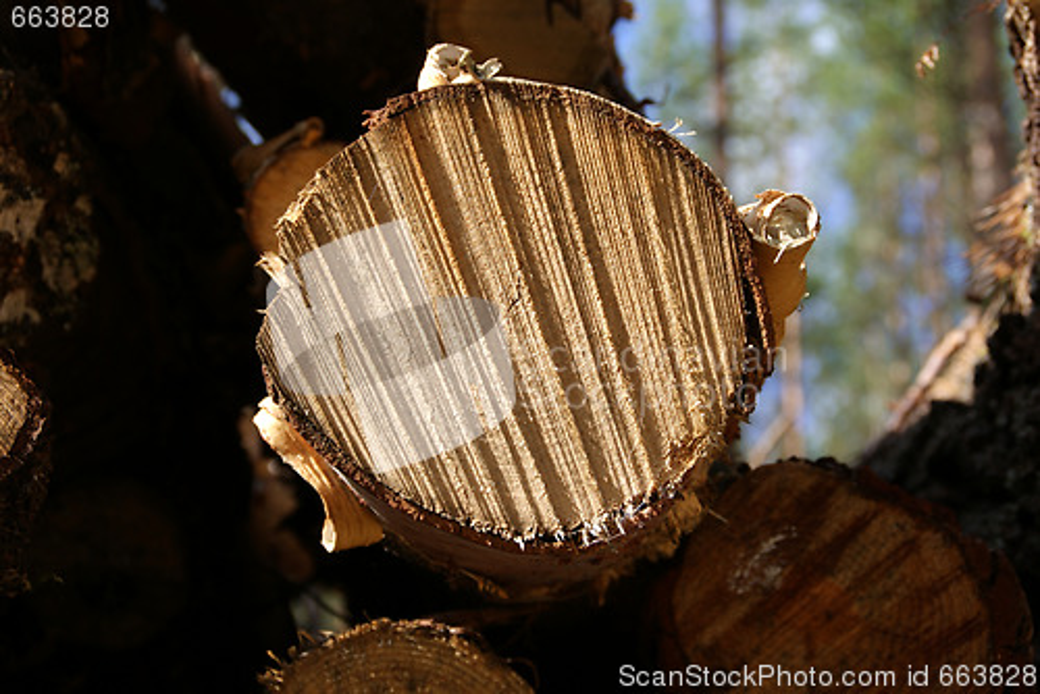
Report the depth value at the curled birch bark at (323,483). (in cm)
49.7cm
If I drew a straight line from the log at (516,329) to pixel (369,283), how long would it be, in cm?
5.2cm
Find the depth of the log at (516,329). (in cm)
47.7cm
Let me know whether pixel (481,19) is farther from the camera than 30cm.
Yep
